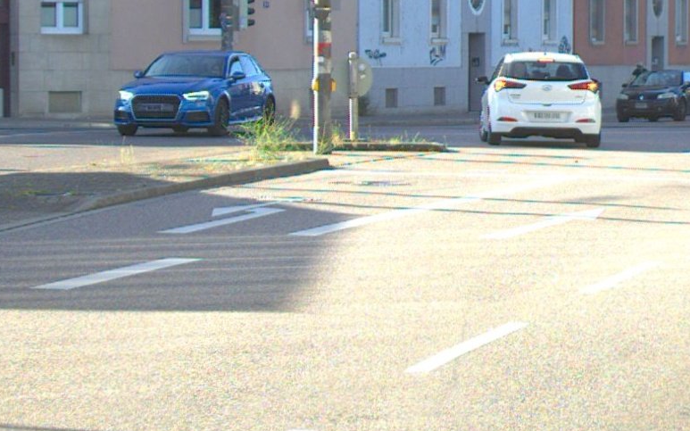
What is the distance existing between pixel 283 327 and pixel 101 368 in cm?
222

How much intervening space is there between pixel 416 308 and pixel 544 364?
2.99m

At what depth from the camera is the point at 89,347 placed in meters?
15.5

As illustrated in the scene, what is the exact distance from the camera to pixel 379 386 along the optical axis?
44.7 feet

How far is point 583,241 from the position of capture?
23.8m

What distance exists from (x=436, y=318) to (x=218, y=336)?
159cm

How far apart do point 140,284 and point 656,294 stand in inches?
125

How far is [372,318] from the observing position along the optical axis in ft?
55.3

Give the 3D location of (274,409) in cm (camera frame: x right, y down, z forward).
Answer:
(-29, 80, 1280)

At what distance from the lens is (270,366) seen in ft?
47.4

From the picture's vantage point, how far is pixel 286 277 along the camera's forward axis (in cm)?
1979

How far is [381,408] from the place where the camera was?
1281 cm

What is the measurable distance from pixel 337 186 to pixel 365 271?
10.8 metres

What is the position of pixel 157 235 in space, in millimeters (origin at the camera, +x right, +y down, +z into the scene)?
(-1431, 151, 23552)

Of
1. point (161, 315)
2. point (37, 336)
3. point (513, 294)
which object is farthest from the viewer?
point (513, 294)

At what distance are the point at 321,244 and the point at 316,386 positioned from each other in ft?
30.5

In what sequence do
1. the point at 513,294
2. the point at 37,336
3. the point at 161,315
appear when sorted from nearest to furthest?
the point at 37,336, the point at 161,315, the point at 513,294

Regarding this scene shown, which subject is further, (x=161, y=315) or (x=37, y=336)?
(x=161, y=315)

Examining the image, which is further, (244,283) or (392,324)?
(244,283)

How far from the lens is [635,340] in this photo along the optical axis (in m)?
15.8

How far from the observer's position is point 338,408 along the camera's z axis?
42.0ft

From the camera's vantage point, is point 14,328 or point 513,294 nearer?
point 14,328

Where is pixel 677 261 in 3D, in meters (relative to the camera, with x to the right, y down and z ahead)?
(2.38, 0.32, 21.77)
